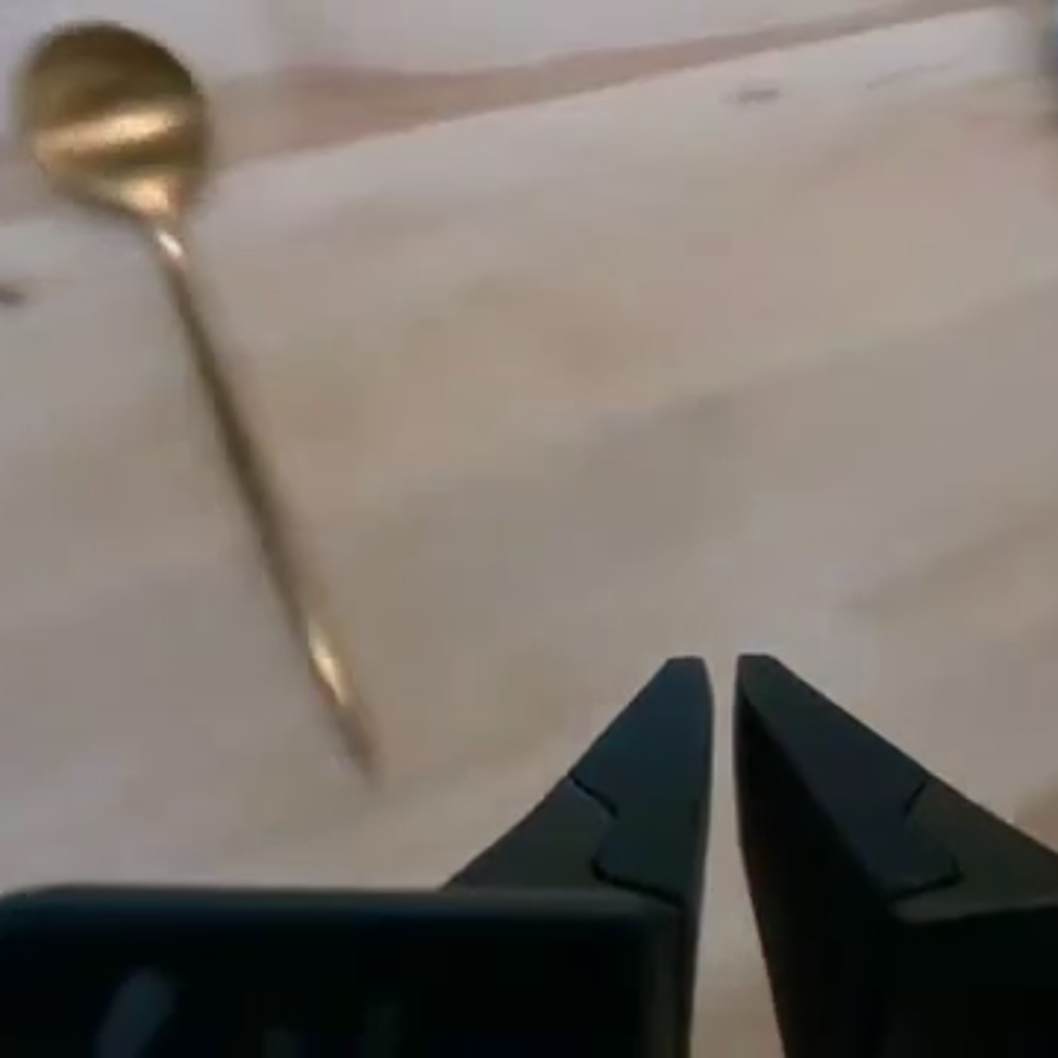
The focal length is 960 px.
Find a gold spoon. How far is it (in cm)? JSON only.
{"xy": [113, 104], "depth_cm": 21.7}
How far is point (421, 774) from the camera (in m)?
0.226
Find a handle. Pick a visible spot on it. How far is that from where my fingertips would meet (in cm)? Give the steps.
Where the fingertips would meet: at (732, 703), depth ≈ 11.0 cm
Handle: at (268, 515), depth ≈ 22.5 cm
Ahead = object depth − fingertip depth = 22.5 − 11.0 = 11.5 cm
Right of the fingertips ≈ -9.9 cm
Down from the fingertips ≈ -2.4 cm
Total distance = √(ahead² + right² + down²) = √(11.5² + (-9.9)² + (-2.4)²) = 15.4 cm
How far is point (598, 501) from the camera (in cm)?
24.5
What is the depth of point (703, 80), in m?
0.268
